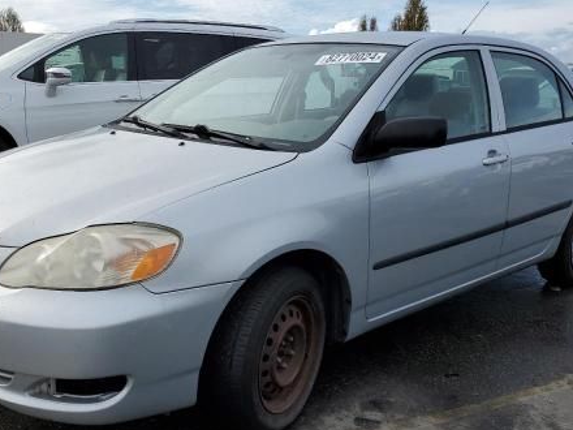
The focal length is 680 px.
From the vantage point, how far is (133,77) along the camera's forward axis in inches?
274

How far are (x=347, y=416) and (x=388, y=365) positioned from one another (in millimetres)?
601

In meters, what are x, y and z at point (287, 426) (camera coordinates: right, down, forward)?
(0.00, 0.89, 2.79)

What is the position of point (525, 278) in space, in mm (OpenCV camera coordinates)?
(1805, 480, 5169)

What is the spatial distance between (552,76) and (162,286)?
330 centimetres

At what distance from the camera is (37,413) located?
227cm

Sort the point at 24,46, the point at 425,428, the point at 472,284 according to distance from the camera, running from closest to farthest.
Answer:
the point at 425,428
the point at 472,284
the point at 24,46

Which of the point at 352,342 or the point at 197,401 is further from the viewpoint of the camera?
the point at 352,342

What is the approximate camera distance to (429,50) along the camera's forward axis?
11.6 ft

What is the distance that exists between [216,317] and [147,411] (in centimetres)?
41

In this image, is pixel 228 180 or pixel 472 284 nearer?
pixel 228 180

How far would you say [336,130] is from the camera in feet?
9.83

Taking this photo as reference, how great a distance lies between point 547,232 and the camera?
432 cm

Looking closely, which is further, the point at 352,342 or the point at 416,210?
the point at 352,342

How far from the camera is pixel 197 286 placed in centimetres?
232

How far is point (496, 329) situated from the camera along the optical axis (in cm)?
410

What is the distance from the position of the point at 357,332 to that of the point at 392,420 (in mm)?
412

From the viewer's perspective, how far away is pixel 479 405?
3.12 meters

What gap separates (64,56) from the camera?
6.65 m

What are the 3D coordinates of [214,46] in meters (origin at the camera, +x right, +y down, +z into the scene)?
(-0.80, -1.85, 7.50)

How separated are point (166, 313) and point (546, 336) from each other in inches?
104

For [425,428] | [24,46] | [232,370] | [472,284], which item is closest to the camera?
[232,370]

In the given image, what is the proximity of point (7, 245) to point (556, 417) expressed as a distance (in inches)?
96.2
